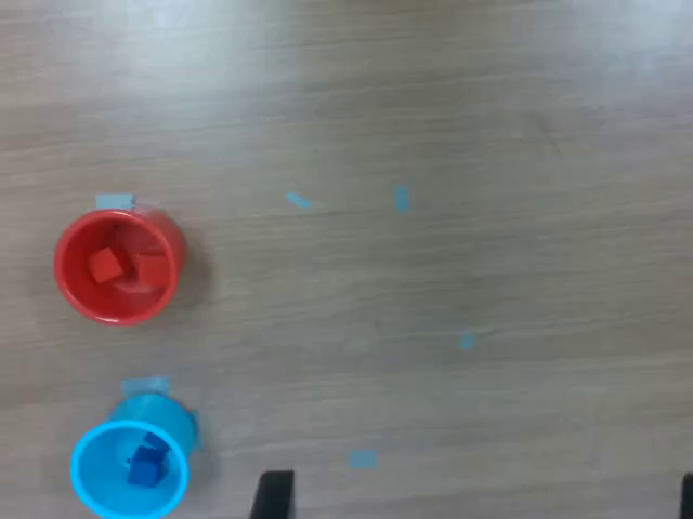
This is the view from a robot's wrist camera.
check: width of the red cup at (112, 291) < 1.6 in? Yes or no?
no
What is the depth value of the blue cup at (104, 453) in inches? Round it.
Maybe 24 in.
